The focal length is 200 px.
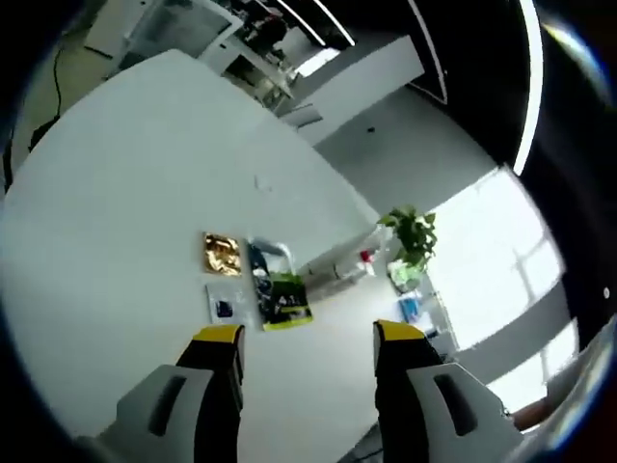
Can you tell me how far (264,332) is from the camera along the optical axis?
0.26 meters

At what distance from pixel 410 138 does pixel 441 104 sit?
0.98 metres

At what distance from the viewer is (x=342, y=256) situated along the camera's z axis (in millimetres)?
332

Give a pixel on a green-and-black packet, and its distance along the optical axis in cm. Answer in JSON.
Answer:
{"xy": [280, 299], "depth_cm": 30.8}

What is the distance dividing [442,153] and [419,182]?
603mm

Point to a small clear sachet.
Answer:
(224,308)

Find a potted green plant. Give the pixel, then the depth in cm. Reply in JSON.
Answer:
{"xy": [410, 231], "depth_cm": 103.3}

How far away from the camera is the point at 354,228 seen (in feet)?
2.89

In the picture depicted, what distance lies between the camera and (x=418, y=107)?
2.66 meters

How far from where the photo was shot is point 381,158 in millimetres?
2861

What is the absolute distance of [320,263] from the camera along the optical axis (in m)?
0.35

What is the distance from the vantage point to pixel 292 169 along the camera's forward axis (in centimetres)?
65.5

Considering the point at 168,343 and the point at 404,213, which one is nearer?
the point at 168,343

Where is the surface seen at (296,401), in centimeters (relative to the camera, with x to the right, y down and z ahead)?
(-2.3, 24.6, 22.0)

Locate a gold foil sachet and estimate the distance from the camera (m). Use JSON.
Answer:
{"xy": [222, 254], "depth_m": 0.266}

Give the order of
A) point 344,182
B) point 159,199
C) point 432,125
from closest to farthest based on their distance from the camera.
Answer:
point 159,199 < point 344,182 < point 432,125

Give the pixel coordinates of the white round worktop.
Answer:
(116,193)

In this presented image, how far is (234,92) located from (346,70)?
7.042 feet

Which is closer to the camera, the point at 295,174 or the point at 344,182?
the point at 295,174

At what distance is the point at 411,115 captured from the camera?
2.71 meters

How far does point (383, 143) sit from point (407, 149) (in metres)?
0.42

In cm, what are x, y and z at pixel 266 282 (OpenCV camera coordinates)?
(-7.1, 7.8, 30.5)
